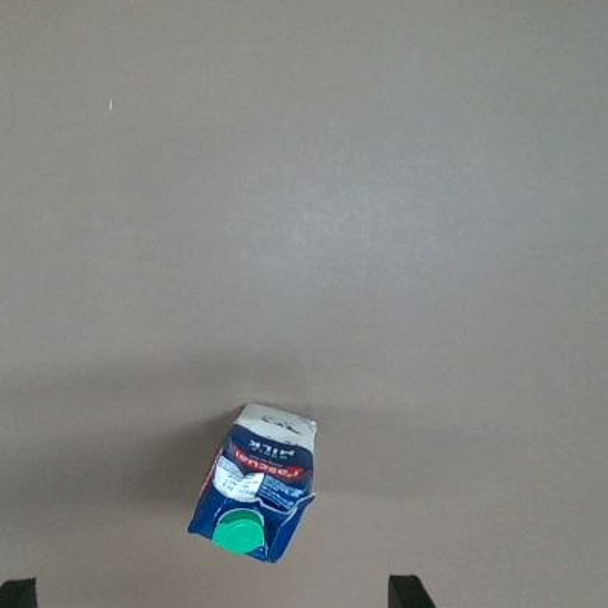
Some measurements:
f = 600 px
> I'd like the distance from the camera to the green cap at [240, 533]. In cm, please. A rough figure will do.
40 centimetres
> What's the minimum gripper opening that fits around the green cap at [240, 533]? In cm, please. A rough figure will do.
3 centimetres
